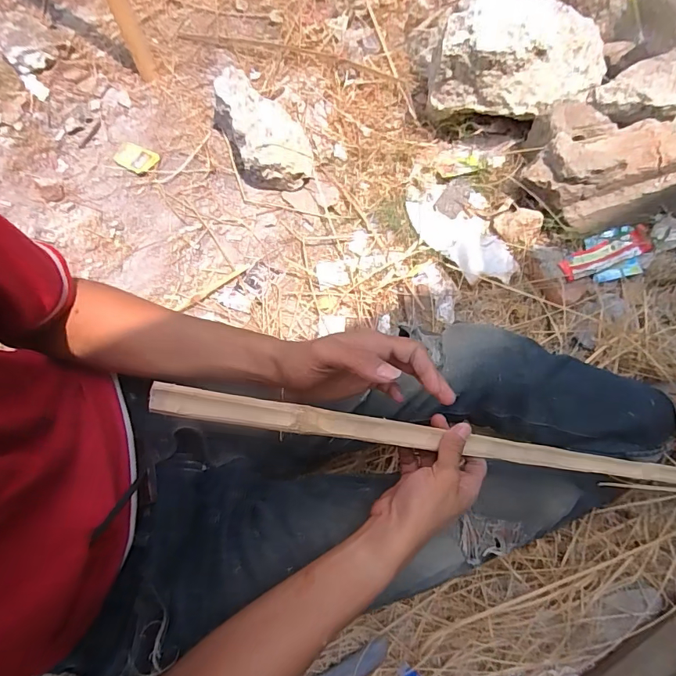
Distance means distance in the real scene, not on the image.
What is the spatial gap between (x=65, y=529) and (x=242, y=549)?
181 mm

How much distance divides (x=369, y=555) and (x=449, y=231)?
2.568 ft

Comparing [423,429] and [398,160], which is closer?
[423,429]

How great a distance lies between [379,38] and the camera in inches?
48.61

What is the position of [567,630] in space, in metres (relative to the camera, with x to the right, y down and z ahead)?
(0.351, 0.449, 0.622)

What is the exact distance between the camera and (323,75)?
3.882 ft

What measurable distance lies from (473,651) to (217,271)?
86.7 centimetres

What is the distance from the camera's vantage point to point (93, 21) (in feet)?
4.089

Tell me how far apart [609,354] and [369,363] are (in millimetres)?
675

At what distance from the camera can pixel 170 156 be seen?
1112 mm

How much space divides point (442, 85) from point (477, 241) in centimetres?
36.1

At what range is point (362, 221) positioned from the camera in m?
1.038

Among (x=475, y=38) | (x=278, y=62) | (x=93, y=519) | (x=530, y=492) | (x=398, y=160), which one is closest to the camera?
(x=93, y=519)

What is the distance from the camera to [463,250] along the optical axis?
0.923 m

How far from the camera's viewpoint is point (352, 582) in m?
0.347

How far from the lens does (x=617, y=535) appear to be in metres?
0.695

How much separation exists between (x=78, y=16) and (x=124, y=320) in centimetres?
127.2

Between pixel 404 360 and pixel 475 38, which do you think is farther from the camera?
pixel 475 38

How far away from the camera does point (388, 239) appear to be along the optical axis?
3.310ft

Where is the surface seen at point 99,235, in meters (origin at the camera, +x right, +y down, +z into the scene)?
(-0.540, -0.222, 1.021)

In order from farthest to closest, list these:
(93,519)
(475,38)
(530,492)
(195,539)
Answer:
(475,38), (530,492), (195,539), (93,519)

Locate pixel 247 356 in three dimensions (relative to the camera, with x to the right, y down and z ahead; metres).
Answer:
(-0.081, 0.019, 0.392)

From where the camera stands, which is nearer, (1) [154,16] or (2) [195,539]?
(2) [195,539]
